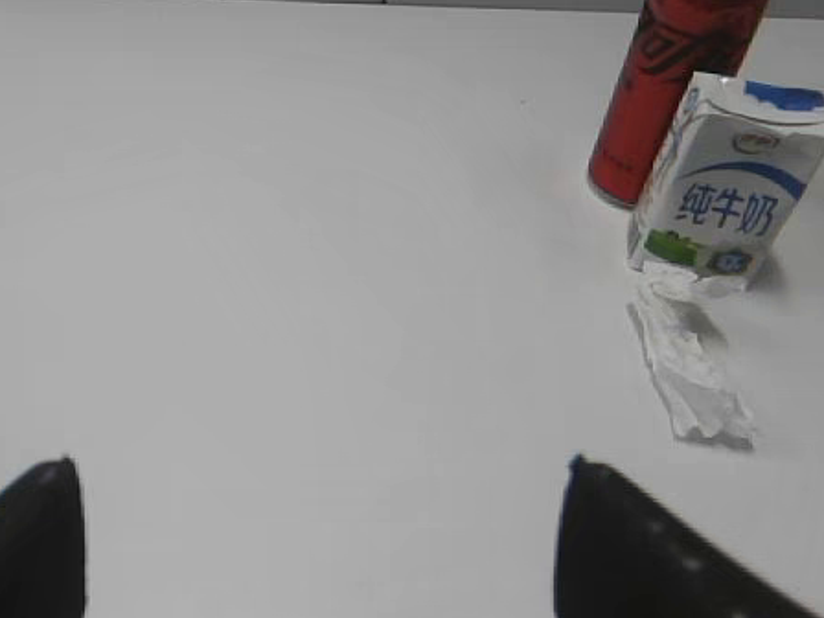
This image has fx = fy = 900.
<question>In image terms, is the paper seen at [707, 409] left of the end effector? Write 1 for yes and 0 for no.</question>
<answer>0</answer>
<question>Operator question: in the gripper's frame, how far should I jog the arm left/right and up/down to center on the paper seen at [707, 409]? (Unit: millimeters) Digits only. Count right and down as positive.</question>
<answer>(186, 134)</answer>
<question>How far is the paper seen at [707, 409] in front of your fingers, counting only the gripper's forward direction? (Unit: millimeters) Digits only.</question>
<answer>277</answer>
